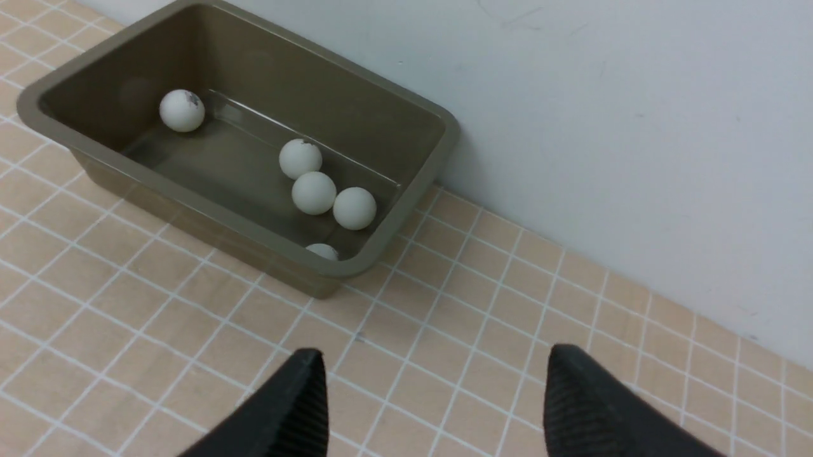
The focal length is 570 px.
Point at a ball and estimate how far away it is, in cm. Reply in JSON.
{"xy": [314, 188], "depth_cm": 53.2}
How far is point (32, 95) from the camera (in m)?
0.447
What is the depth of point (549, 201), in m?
0.579
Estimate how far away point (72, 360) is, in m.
0.417
